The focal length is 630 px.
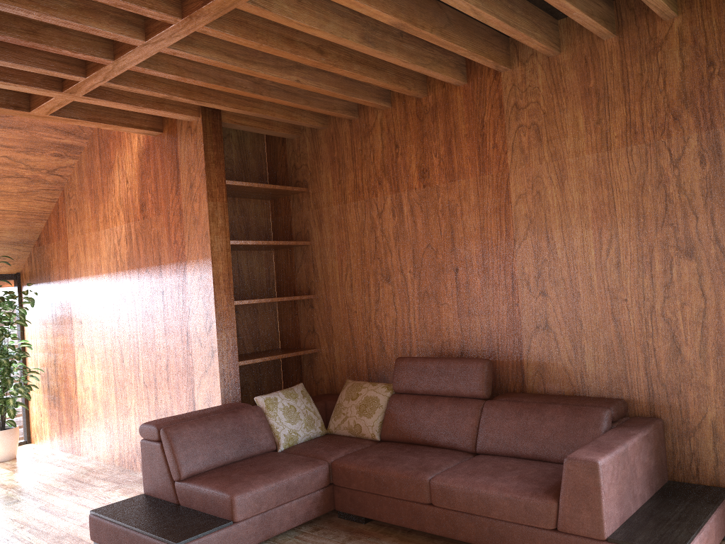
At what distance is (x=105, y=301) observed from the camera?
4698 millimetres

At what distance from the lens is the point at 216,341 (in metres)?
3.80

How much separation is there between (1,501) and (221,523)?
211cm

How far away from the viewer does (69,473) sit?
4.56 metres

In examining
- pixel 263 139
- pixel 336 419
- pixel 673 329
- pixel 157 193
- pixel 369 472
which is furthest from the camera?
pixel 263 139

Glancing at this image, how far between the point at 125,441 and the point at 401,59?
3.33m

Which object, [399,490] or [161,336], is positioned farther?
[161,336]

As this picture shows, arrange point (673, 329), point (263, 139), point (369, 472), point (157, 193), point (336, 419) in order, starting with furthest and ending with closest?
point (263, 139), point (157, 193), point (336, 419), point (369, 472), point (673, 329)

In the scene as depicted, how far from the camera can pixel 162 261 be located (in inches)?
164

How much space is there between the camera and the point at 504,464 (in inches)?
114

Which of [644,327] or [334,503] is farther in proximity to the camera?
[334,503]

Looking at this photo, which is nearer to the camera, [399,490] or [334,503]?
[399,490]

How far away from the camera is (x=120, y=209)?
14.8 ft

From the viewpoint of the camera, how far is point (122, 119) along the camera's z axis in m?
3.90

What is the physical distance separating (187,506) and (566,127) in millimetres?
2652

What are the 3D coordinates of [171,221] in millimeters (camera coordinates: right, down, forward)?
(-1305, -352, 4075)

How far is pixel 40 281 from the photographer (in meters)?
5.48

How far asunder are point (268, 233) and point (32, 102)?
1.77m

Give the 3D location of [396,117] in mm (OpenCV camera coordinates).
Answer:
(145, -985, 3906)

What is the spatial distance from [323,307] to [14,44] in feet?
7.79

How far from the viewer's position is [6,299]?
18.6 ft

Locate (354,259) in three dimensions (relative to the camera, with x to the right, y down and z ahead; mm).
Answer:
(-123, -107, 4177)

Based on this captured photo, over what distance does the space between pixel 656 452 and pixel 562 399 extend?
48 cm
